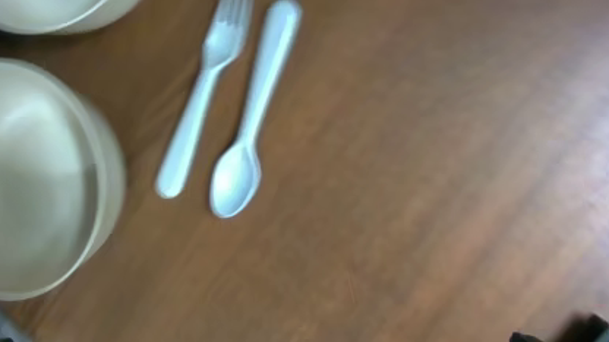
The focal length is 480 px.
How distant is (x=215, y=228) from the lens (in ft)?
1.186

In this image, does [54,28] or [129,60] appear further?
[129,60]

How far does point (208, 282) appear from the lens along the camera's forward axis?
364 millimetres

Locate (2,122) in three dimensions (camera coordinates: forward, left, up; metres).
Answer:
(0.365, 0.249, 0.041)

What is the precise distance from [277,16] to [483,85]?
148 millimetres

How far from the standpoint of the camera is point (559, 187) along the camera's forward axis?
0.331 m

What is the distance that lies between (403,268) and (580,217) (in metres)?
0.118

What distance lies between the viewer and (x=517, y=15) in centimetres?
33.0

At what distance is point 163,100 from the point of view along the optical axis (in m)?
0.362

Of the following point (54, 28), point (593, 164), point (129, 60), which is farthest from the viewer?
point (129, 60)

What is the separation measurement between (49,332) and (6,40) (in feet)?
0.833

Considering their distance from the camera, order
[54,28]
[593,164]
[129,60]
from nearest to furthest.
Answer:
[54,28], [593,164], [129,60]

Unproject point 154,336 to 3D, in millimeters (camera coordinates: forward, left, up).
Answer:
(372, 123, -136)

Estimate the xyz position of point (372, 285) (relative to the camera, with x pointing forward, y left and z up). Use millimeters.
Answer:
(349, -48, -84)

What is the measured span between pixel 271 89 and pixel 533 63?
17.4 cm

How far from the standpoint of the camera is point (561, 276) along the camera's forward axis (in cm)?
33.3

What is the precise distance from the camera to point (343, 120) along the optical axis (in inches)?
13.64

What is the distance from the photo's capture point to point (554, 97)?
0.329m

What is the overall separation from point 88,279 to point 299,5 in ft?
0.906

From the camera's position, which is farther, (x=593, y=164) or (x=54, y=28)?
(x=593, y=164)

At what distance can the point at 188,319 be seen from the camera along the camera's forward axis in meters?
0.368

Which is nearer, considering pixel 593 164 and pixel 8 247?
pixel 593 164

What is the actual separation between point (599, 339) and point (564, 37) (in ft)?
0.634
